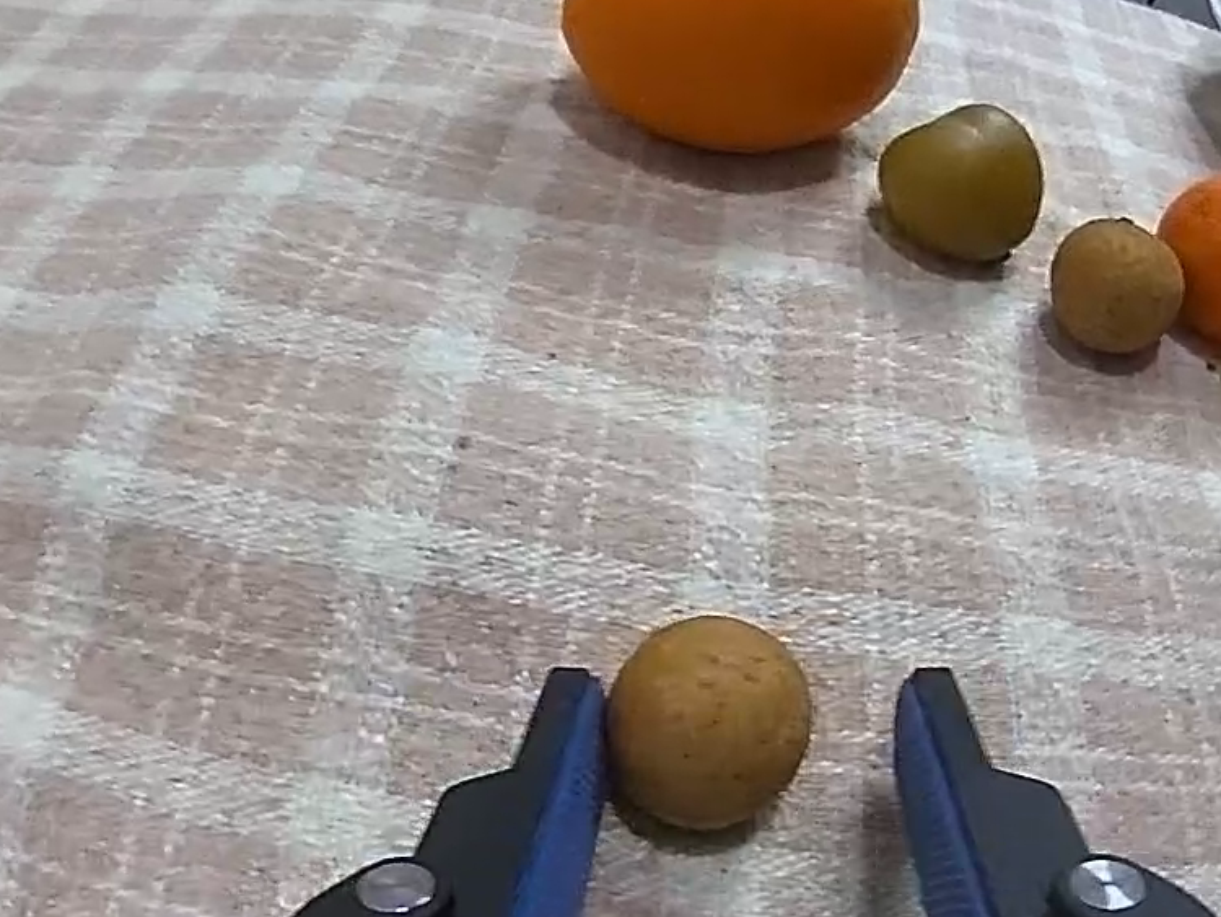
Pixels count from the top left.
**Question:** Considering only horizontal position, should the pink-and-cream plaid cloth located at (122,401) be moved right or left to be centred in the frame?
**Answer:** right

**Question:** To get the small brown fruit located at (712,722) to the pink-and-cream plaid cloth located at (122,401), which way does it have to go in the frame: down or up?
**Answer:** up

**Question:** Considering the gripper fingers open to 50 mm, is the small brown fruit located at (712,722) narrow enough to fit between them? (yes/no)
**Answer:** yes

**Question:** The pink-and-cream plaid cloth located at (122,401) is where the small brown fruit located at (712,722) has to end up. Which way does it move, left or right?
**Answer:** left

